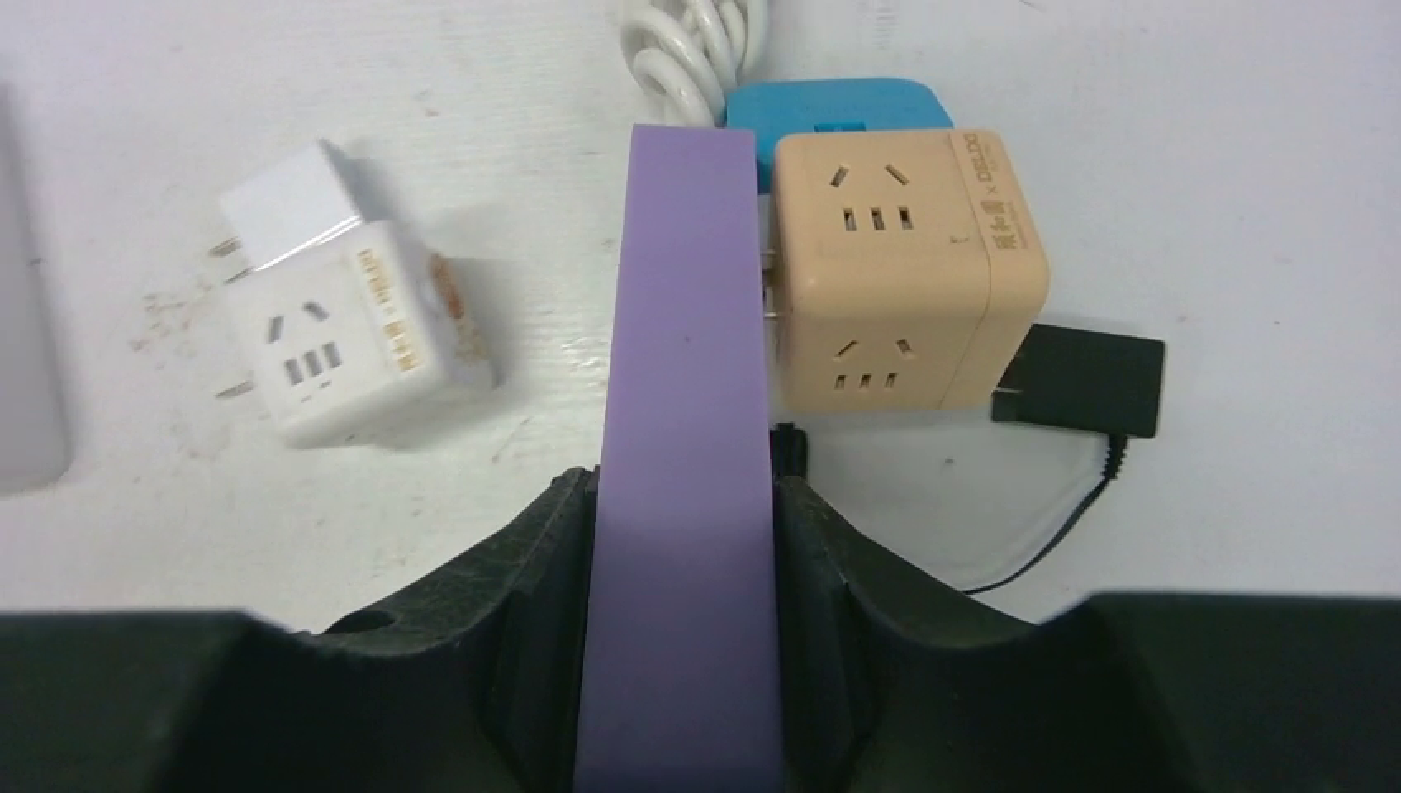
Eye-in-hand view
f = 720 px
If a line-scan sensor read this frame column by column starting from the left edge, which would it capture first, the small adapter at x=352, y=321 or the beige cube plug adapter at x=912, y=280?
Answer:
The small adapter
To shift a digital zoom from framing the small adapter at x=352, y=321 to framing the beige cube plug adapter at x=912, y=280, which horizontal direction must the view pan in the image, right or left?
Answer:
Right
